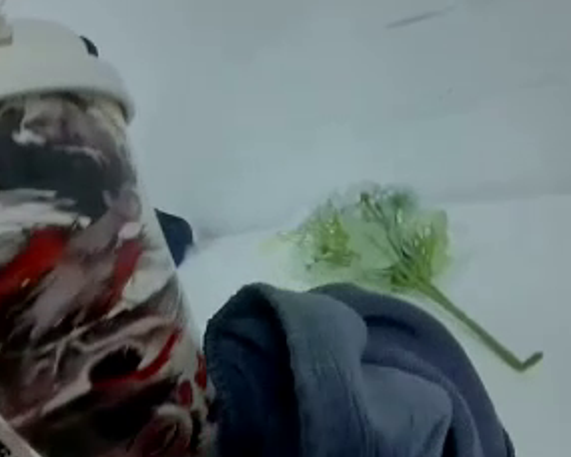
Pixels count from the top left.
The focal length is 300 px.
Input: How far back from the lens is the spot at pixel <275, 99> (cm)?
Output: 61.6cm.
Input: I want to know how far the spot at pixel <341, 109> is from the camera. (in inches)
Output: 22.1in.
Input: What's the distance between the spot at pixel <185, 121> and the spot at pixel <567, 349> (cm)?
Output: 82.3cm.
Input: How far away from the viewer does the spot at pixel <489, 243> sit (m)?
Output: 0.309m.
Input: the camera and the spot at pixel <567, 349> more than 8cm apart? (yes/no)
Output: Yes.
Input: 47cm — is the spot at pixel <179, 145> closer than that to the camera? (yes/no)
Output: No.
